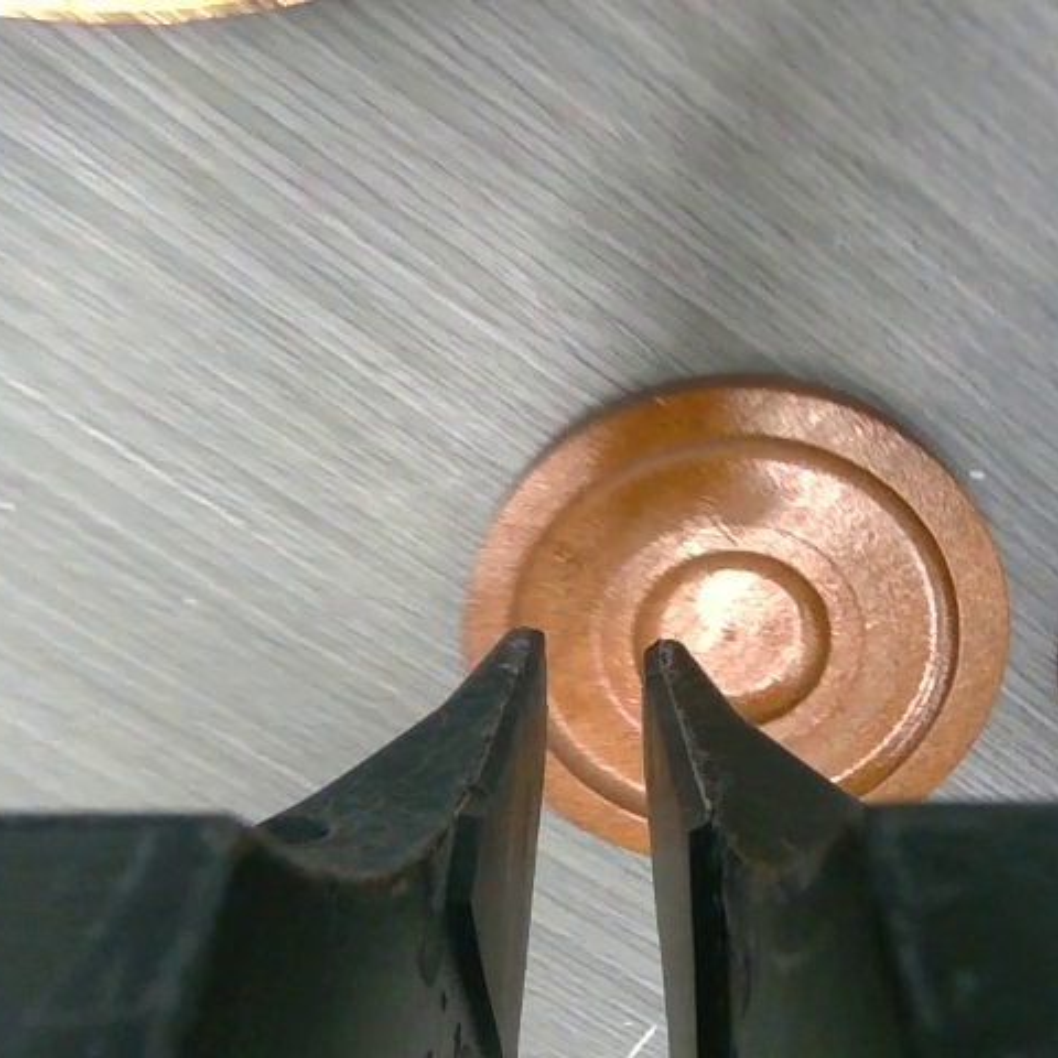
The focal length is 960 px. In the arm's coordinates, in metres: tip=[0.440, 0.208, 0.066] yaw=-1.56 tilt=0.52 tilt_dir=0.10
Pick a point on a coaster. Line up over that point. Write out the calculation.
Coaster: pixel (746, 607)
Where the gripper would land: (605, 557)
Error right in the image ≈ 0.029 m
Error up in the image ≈ -0.012 m
Image right, in the arm's axes = (cos(yaw), sin(yaw)) = (cos(-1.56), sin(-1.56)) = (0.011, -1.000)
Image up, in the arm's axes = (-sin(yaw), cos(yaw)) = (1.000, 0.011)
Move = error right × image right + error up × image up = 0.029 × (0.011, -1.000) + (-0.012) × (1.000, 0.011) = (-0.012, -0.029) m
Goal = tip + move = (0.440, 0.208) + (-0.012, -0.029) = (0.428, 0.179) m
Distance to move = √((-0.012)² + (-0.029)²) = 0.031 m
Lined up before the move (within 0.02 m)? 0.031 ≥ 0.02, so no
